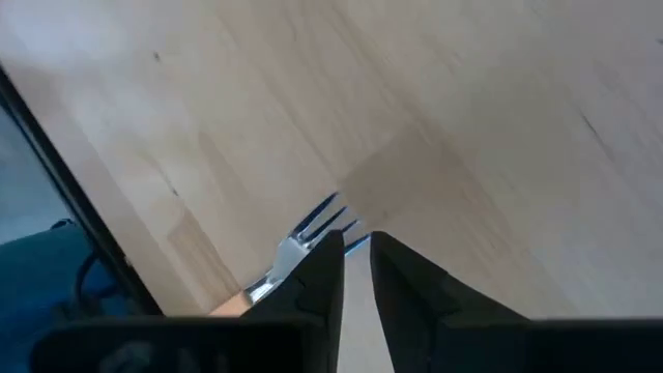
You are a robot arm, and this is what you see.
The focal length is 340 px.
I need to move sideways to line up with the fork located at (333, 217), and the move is 1.0 centimetres to the left.
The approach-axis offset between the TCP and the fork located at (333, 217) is 3.9 centimetres.
